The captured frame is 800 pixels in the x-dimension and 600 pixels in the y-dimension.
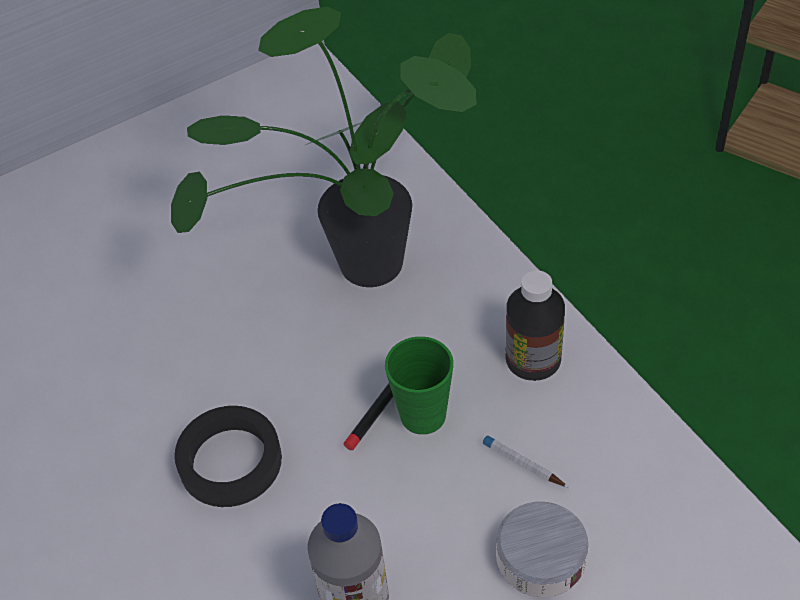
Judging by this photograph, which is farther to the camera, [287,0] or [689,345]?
[689,345]

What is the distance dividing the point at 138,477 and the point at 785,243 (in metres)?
1.434

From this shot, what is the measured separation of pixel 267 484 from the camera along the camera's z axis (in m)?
1.203

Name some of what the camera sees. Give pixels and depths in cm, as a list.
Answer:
- can (541, 549): 111.1 cm
- cup (420, 373): 123.7 cm

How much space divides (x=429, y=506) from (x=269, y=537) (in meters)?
0.159

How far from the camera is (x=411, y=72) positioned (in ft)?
3.868

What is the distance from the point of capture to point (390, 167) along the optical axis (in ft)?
4.863

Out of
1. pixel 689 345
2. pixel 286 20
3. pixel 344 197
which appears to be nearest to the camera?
pixel 286 20

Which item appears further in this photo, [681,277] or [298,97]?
[681,277]

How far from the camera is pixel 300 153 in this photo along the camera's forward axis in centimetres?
150.7

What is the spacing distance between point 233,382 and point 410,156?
0.383 m

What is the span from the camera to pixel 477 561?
1.146 m

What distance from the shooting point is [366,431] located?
123.6 cm

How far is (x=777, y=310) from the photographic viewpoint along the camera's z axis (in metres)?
2.139

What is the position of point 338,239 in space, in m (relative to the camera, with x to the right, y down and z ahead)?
(-0.066, -0.065, 1.291)

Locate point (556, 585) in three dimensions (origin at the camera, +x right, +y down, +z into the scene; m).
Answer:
(0.142, 0.259, 1.098)

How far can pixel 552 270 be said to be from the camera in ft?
7.308

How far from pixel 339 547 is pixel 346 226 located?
40.1 cm
